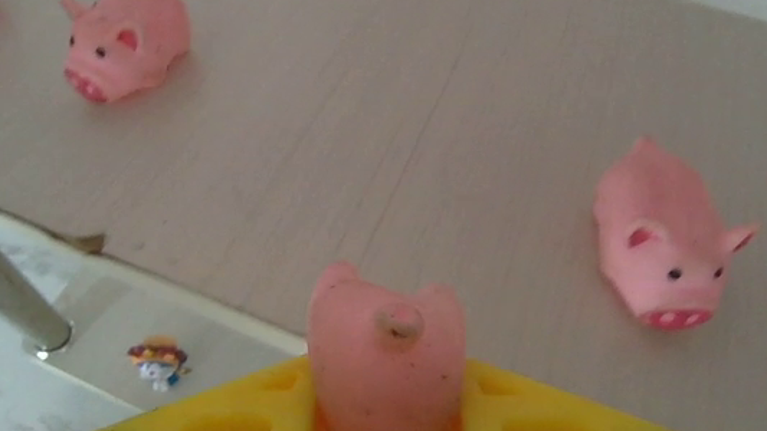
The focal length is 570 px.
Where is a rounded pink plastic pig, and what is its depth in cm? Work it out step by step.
Pixel: (387, 349)
Endpoints: (314, 385), (461, 385)
Apparent span = 461 - 314 = 147 px
Physical span: about 2.0 cm
Depth = focal length * physical span / apparent span = 570 * 2.0 / 147 = 7.8 cm
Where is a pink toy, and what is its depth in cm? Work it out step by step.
Pixel: (668, 247)
Endpoints: (600, 183), (720, 294)
Apparent span = sqrt((720 - 600)^2 + (294 - 183)^2) = 163 px
Physical span: about 4.1 cm
Depth = focal length * physical span / apparent span = 570 * 4.1 / 163 = 14.3 cm
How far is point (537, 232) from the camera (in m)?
0.167
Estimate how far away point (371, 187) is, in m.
0.174
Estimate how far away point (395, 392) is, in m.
0.073
